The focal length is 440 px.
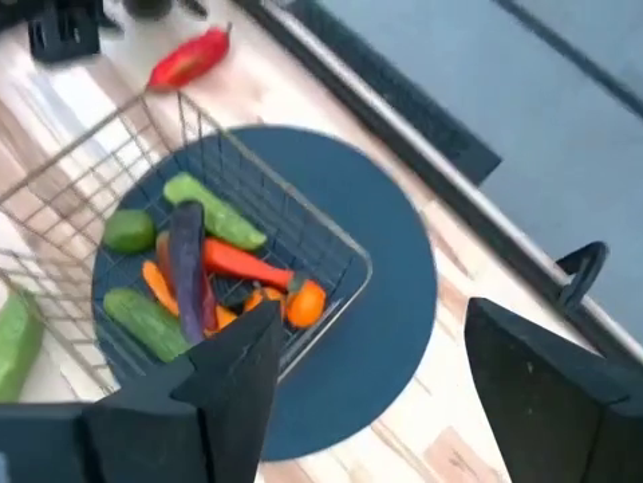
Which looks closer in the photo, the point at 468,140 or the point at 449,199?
the point at 449,199

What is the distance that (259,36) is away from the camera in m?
0.614

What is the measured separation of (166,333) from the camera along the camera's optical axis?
42.8cm

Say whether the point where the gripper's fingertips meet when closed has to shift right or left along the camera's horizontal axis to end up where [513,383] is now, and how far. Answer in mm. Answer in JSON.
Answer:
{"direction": "right", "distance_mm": 22}

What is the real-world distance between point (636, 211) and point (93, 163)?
66.77 inches

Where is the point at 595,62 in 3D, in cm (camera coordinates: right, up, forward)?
(112.1, 73.1, 172.9)

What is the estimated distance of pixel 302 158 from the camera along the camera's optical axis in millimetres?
546

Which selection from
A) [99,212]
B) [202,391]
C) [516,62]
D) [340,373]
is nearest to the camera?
[202,391]

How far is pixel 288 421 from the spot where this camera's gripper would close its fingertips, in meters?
0.376

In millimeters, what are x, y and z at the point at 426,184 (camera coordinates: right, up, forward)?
(133, 71, 544)

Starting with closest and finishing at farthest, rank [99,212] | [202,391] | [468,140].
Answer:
[202,391] → [99,212] → [468,140]

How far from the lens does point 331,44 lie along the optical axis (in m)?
0.958

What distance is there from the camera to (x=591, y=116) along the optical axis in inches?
64.26

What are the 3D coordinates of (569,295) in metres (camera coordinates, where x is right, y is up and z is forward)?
(0.276, -0.060, 0.471)

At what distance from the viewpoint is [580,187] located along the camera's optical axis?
59.67 inches

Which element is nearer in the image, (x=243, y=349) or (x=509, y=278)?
(x=243, y=349)

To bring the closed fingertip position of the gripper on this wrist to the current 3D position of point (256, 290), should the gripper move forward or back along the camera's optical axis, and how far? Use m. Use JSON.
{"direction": "forward", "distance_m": 0.358}

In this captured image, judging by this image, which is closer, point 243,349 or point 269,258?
point 243,349

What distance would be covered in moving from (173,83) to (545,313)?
539mm

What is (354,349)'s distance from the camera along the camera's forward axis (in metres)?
0.471

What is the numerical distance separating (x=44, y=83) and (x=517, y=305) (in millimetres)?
653

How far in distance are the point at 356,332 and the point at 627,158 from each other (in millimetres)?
1604

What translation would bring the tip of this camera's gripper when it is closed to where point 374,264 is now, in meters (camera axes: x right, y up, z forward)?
(0.048, -0.008, 0.395)

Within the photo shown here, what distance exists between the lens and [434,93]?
1.630 metres

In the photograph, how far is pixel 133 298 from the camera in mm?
442

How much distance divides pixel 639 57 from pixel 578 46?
0.863 ft

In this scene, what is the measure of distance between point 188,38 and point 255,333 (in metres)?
0.627
